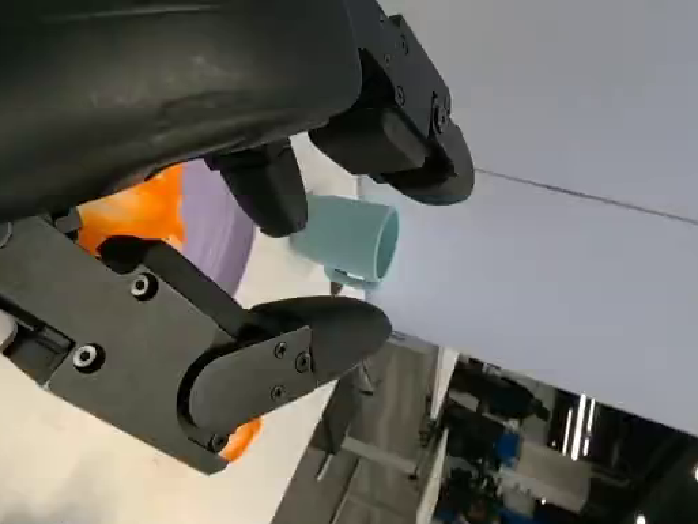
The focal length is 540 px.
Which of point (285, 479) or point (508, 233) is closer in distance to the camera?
point (508, 233)

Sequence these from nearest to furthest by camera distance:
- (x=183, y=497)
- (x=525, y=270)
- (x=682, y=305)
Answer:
1. (x=183, y=497)
2. (x=682, y=305)
3. (x=525, y=270)

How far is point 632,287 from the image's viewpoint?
608mm

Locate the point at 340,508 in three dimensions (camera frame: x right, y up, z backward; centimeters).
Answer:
(-5.5, -173.2, -381.8)

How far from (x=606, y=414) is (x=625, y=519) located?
853mm

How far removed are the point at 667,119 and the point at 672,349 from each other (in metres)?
0.32

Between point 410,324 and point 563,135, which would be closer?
point 563,135

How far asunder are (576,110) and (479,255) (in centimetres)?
25.2

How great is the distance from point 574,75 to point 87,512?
1.699 feet

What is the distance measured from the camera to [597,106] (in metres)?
0.48

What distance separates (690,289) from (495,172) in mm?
246

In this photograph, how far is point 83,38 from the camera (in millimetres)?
56

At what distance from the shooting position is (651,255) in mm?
562

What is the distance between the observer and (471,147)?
58.8 centimetres

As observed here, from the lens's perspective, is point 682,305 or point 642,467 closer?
point 682,305

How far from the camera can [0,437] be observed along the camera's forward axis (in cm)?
29.1

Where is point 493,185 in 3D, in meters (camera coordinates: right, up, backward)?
(0.166, 0.088, -0.607)

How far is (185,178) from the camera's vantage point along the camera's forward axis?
14.66 inches

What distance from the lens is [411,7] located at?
50.2 cm

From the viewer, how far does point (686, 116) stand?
44.3 centimetres

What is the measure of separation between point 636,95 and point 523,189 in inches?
6.39

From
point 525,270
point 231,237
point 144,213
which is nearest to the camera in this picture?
point 144,213

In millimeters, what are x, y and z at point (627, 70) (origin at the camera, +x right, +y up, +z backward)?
(239, 165, -442)
